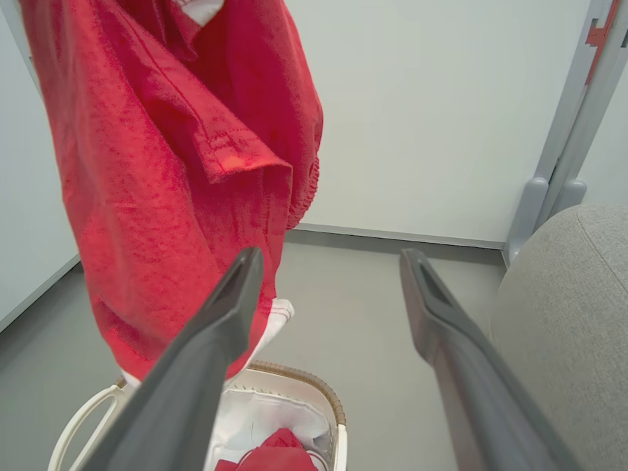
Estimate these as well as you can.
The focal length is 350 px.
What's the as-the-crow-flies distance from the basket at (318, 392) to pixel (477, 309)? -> 42 cm
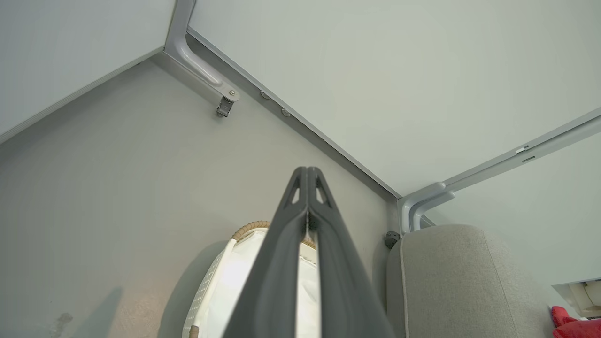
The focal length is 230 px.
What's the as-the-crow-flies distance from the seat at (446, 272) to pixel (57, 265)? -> 75 cm
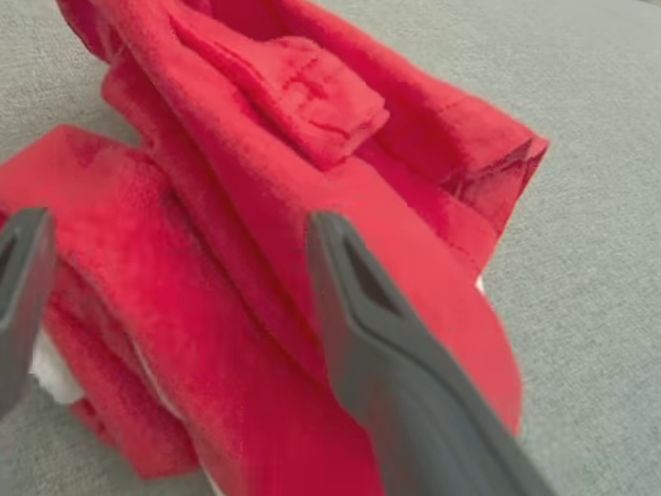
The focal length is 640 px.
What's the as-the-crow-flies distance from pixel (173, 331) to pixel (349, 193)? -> 5 cm
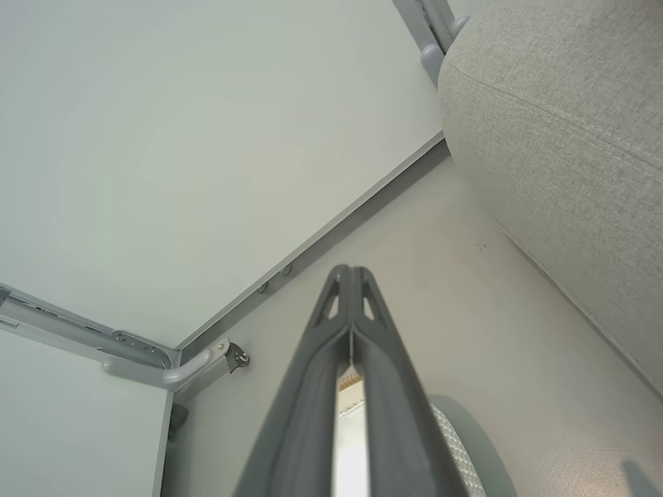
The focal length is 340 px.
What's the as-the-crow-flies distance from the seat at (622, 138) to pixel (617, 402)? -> 34 cm
